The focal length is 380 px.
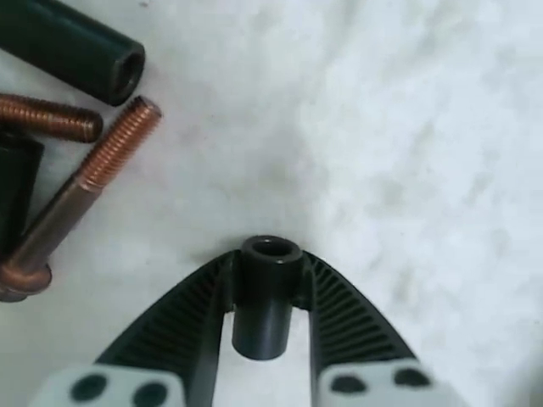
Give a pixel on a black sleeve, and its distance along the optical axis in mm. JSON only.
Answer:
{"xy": [263, 305], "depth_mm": 121}

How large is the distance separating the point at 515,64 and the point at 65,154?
0.460 ft

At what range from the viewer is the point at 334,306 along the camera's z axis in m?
0.102

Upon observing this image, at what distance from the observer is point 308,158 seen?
12.5cm

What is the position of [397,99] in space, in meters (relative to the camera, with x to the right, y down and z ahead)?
(0.036, -0.032, 0.117)

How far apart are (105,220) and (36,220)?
20mm

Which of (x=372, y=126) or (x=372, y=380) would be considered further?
(x=372, y=126)

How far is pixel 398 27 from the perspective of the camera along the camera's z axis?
4.29 inches

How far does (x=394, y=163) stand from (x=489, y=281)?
55mm

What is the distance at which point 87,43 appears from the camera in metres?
0.099

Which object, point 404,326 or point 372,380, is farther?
point 404,326

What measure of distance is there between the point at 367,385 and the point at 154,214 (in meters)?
0.089

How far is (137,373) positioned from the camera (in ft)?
0.250

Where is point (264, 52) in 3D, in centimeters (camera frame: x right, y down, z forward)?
(-0.4, -4.5, 11.4)

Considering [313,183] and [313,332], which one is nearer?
[313,332]

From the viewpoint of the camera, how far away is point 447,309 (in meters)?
0.136

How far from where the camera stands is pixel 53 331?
5.68 inches

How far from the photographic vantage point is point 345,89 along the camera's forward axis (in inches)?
4.60
